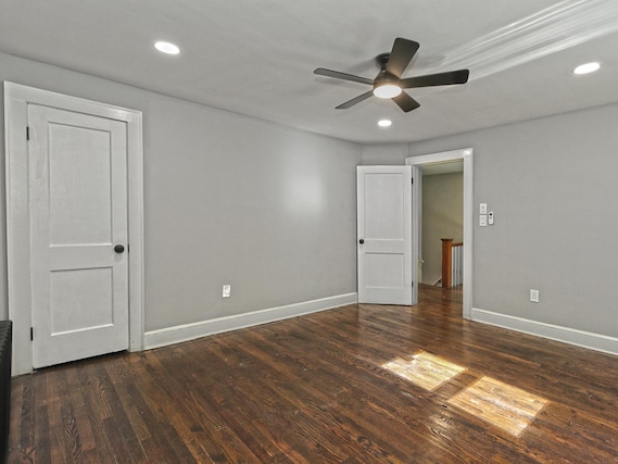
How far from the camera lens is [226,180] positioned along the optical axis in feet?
12.4

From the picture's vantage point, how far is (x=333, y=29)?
211 centimetres

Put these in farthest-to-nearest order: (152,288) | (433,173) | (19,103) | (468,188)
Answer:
(433,173), (468,188), (152,288), (19,103)

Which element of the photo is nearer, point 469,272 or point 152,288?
point 152,288

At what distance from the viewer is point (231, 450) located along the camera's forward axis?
1826mm

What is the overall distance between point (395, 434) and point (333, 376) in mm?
806

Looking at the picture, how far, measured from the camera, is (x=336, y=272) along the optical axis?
490 centimetres

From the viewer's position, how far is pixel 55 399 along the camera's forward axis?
7.78 feet

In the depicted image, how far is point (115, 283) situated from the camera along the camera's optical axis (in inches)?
123

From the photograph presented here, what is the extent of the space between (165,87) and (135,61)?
0.50 meters

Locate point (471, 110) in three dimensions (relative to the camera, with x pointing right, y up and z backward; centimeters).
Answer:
(176, 132, -344)

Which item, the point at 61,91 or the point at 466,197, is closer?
the point at 61,91

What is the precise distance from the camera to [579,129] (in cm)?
335

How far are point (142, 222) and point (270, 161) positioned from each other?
166 centimetres

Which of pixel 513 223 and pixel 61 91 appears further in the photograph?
pixel 513 223

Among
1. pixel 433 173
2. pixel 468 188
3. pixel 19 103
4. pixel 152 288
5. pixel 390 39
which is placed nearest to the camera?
pixel 390 39

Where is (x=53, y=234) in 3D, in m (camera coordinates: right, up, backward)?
(-2.14, -0.02, -2.84)

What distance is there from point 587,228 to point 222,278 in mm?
3980

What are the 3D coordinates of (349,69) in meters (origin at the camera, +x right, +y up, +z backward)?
(0.33, 1.33, -2.65)

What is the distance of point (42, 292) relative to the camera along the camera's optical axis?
2.81 m

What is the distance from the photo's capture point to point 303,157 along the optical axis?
177 inches

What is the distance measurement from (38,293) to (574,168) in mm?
5249

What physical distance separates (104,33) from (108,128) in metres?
0.98
